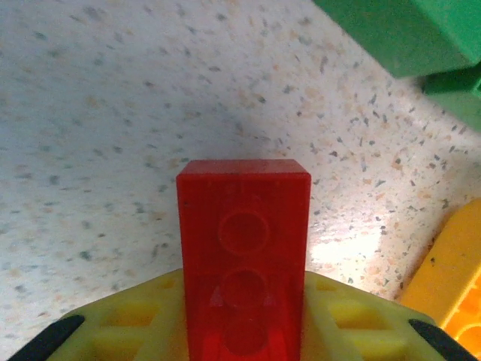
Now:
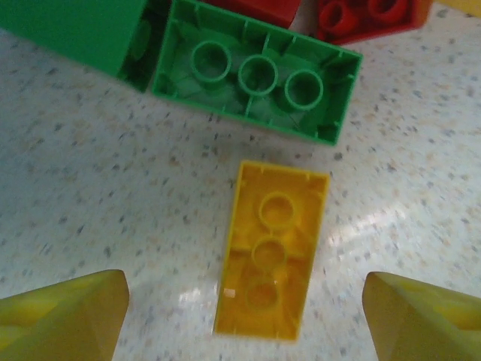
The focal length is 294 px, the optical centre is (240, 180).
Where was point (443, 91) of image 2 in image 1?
out of view
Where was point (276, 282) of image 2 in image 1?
out of view
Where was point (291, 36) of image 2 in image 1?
moved
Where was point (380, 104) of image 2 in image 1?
out of view
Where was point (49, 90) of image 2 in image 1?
[293, 43]
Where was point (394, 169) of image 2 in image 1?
out of view
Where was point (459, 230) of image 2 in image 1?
out of view
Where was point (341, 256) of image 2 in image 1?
out of view
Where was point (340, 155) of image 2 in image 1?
out of view
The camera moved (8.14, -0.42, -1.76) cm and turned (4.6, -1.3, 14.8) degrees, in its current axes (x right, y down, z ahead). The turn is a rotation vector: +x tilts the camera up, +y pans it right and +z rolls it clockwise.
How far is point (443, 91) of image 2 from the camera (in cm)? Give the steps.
Match in image 1: out of view, so can't triangulate
Depth ≈ 12.2 cm
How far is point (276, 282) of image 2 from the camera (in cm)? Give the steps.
Match in image 1: out of view, so can't triangulate
Depth ≈ 10.6 cm
